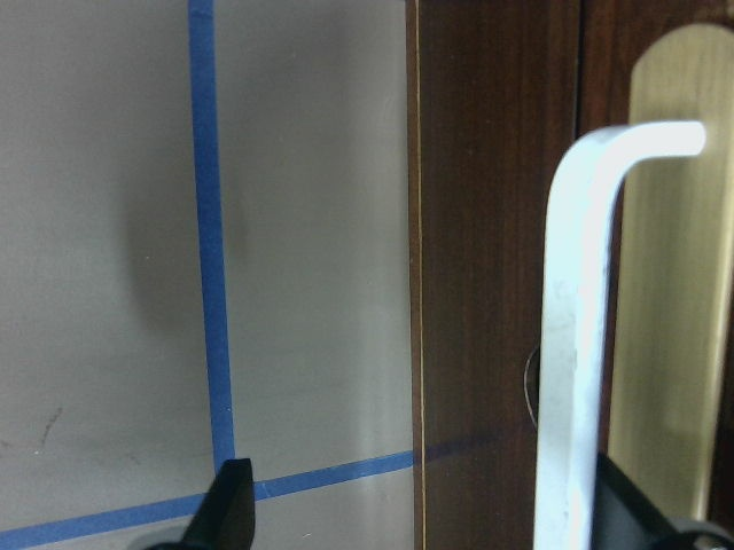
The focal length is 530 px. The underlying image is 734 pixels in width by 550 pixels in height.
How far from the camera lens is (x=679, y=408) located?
0.128 meters

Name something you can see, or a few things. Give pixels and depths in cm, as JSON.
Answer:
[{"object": "silver handle", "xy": [571, 344], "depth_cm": 11.8}]

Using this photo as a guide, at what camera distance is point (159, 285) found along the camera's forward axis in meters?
0.232

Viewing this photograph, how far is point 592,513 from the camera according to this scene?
0.131m

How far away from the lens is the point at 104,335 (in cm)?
22.7

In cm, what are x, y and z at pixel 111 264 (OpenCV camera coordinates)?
(-10.8, -0.5, 22.3)

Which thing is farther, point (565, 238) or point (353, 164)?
point (353, 164)

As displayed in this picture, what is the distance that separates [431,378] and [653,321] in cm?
14.4

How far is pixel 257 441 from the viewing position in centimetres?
26.2

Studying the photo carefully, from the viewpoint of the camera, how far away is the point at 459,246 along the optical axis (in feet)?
0.751

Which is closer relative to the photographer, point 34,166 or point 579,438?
point 579,438

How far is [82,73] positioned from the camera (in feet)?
0.681

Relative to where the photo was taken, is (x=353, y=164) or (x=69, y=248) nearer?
(x=69, y=248)

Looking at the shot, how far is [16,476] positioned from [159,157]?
0.486 feet

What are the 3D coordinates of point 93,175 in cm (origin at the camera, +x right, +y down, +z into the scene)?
(-11.2, -4.1, 21.5)

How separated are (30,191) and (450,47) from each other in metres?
0.177

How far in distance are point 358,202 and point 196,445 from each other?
0.139m

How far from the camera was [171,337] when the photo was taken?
0.238m
